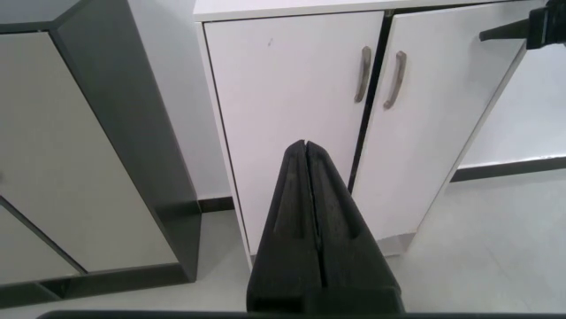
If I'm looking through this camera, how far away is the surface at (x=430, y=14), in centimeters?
40.0 centimeters

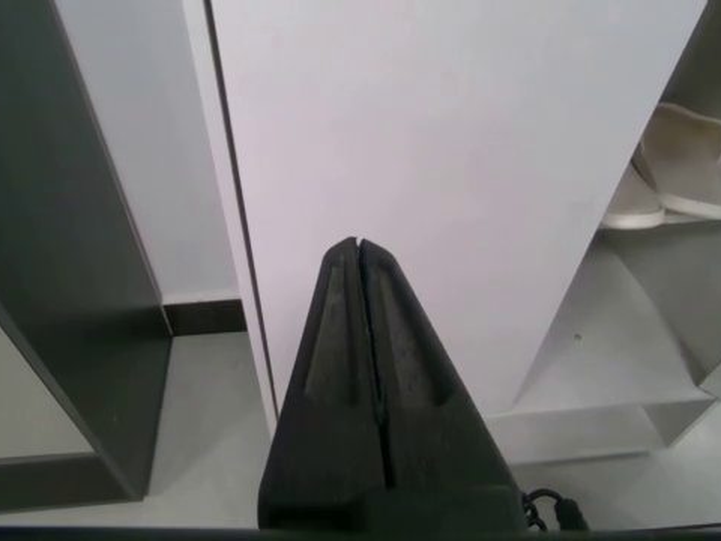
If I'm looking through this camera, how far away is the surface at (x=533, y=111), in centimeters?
28.6 centimeters

